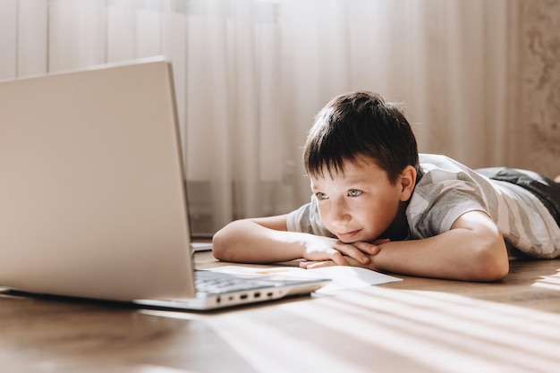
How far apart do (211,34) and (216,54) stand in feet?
0.22

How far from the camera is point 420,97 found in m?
2.45

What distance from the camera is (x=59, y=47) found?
6.46 feet

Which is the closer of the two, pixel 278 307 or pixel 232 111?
pixel 278 307

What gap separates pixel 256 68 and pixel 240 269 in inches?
46.8

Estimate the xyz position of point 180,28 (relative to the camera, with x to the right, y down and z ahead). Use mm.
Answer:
(-327, -519, 2129)

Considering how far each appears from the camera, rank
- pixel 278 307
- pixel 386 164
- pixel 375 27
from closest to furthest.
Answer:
1. pixel 278 307
2. pixel 386 164
3. pixel 375 27

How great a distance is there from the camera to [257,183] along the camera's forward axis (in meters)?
2.21

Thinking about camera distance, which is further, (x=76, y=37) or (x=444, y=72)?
(x=444, y=72)

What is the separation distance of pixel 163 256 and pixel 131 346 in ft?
0.30

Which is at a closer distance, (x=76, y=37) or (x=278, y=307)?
(x=278, y=307)

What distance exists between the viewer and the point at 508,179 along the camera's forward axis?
1.71 meters

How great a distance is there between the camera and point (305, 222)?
4.72 feet

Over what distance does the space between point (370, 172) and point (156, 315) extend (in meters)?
0.54

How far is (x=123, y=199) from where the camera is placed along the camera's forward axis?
2.12 feet

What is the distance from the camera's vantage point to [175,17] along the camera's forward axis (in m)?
2.12

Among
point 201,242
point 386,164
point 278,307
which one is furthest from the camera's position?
point 201,242

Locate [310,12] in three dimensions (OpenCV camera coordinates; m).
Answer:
(0.11, -0.62, 2.32)

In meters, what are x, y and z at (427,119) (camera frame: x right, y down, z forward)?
(0.56, -0.25, 2.46)

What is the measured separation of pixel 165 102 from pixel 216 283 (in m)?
0.29

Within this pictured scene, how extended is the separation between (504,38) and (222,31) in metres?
1.14

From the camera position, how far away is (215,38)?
217 cm

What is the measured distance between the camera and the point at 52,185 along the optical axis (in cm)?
69
